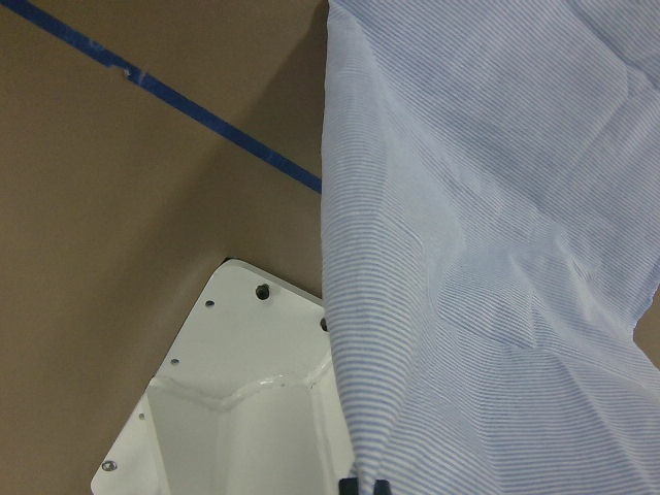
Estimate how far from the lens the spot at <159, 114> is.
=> Approx. 31.9 centimeters
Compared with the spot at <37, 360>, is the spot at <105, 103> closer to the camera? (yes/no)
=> Yes
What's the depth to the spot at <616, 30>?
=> Approx. 32.1 centimeters
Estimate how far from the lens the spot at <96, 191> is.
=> Approx. 33.2 centimeters
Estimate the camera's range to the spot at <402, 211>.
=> Approx. 23.9 centimeters
